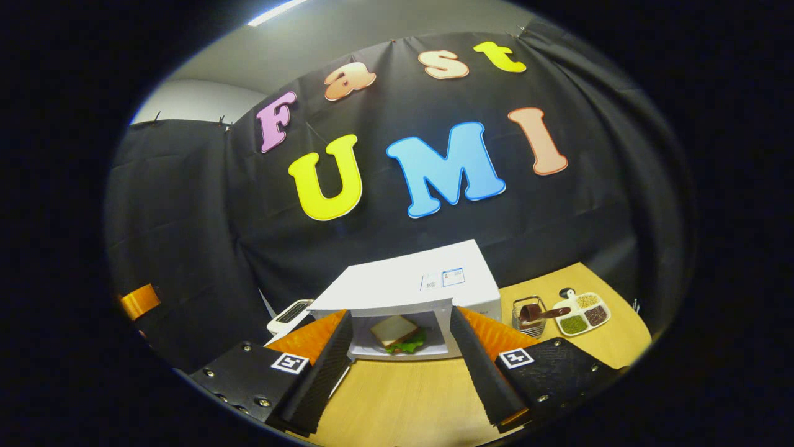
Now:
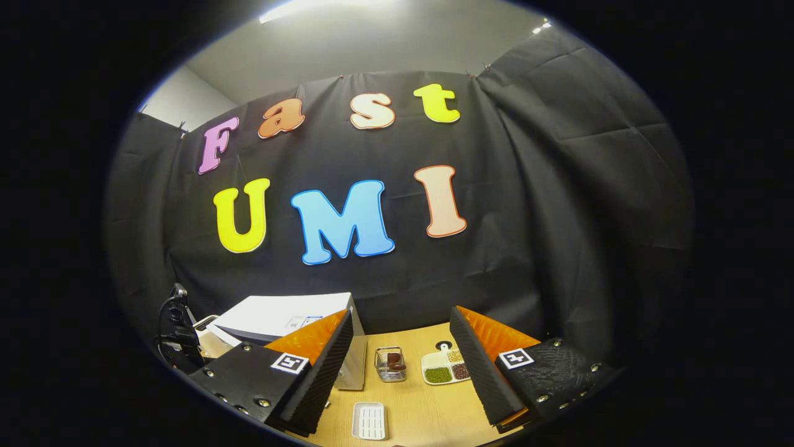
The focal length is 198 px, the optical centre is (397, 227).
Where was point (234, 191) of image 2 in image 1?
[314, 156]
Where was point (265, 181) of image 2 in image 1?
[352, 137]
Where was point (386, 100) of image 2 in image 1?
[452, 55]
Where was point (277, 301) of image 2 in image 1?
[389, 262]
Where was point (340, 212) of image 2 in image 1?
[444, 156]
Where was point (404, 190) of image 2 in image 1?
[503, 130]
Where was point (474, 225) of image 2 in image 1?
[573, 162]
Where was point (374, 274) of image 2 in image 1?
[488, 219]
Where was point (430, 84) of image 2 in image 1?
[485, 42]
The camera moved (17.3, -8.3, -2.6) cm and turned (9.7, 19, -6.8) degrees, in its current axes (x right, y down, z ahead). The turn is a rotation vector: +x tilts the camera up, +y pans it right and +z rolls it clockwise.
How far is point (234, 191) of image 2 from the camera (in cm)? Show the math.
In image 1: (314, 156)
Lens distortion: too large to triangulate
Estimated depth ≈ 59.1 cm
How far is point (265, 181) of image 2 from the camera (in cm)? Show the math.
In image 1: (352, 137)
Lens distortion: too large to triangulate
Estimated depth ≈ 61.7 cm
